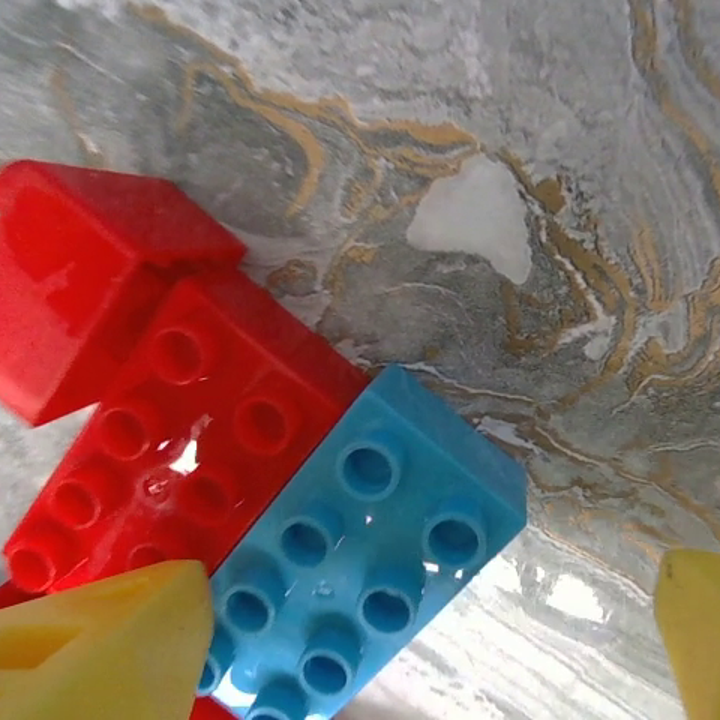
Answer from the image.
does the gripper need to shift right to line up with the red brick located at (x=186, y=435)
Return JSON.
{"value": false}
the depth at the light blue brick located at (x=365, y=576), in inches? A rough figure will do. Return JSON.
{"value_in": 4}
